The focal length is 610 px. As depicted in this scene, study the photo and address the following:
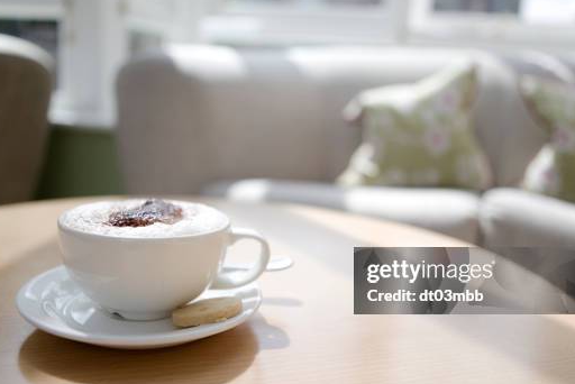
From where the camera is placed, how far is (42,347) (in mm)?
523

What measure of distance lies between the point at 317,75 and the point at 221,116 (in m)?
0.39

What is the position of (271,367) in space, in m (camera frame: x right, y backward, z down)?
(-0.01, -0.51, 0.15)

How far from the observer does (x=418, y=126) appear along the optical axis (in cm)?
191

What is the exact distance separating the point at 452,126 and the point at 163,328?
1.57m

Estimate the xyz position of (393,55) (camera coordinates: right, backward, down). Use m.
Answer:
(0.38, -2.21, -0.49)

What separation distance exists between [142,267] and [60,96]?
194 centimetres

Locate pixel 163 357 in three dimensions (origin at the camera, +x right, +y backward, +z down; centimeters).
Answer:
(-11, -52, 14)

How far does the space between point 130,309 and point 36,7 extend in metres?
1.91

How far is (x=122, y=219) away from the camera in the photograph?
550 millimetres

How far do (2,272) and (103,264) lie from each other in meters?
0.25

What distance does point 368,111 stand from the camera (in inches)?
76.8

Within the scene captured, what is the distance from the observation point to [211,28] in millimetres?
2799

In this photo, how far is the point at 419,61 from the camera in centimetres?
218

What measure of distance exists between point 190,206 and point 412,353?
0.26 m

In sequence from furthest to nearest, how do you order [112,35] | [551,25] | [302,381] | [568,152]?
[551,25] > [112,35] > [568,152] > [302,381]

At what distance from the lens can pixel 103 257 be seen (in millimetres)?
516

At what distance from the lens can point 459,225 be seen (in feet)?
5.17

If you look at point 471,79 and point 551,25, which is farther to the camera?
point 551,25

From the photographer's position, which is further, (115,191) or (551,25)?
(551,25)

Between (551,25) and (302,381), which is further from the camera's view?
(551,25)

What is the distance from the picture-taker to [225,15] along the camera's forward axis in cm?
282

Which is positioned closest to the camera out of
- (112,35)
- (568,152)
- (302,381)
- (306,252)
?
(302,381)
